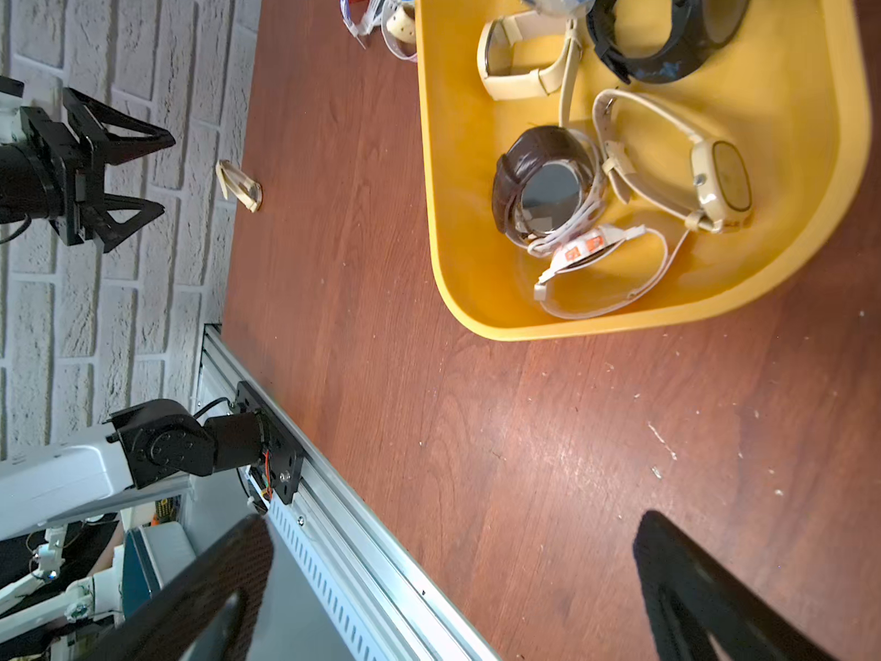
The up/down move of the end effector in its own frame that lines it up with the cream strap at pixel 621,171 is 2.8 inches up.
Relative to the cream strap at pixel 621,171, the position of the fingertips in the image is lower.
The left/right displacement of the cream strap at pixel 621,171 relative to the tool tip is 3.1 inches right.
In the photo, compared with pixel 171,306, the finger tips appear lower.
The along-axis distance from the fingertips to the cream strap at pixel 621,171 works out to 5.2 inches.
